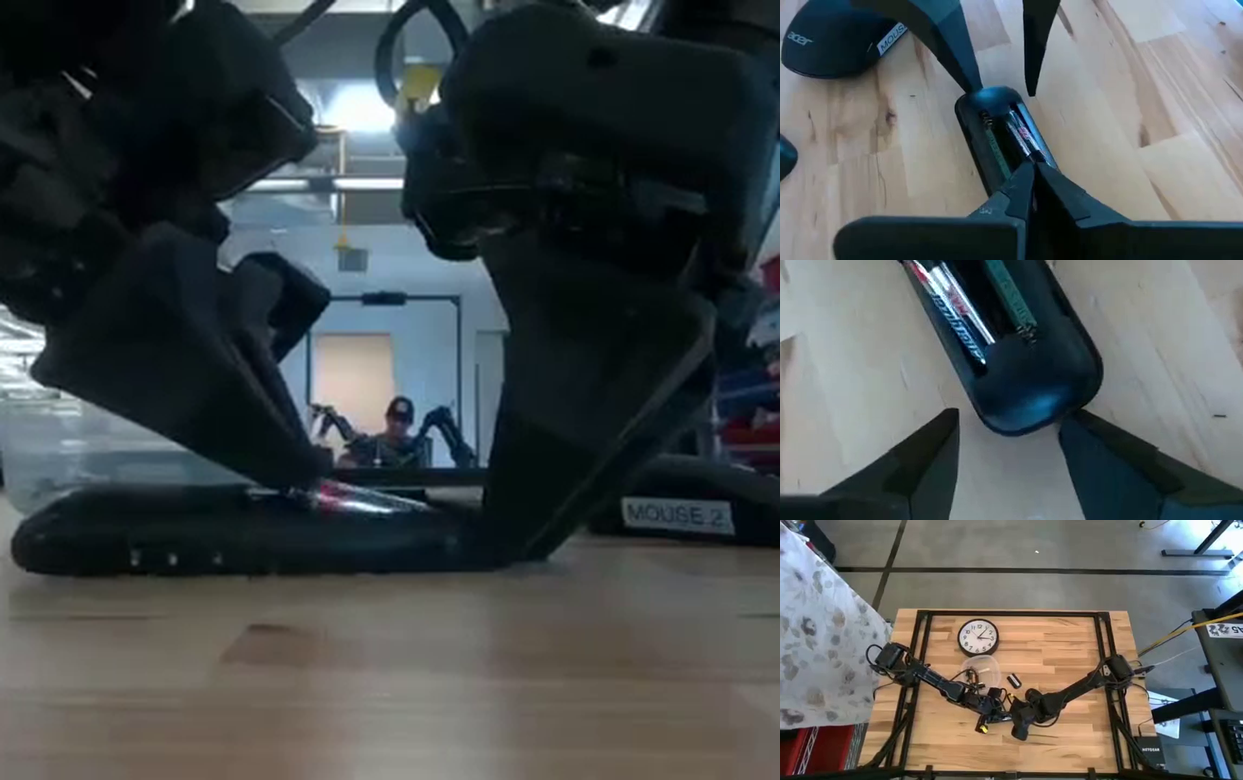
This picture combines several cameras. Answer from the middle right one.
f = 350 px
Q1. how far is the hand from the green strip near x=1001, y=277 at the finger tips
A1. around 45 millimeters

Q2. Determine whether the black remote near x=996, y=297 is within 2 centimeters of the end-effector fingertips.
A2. no

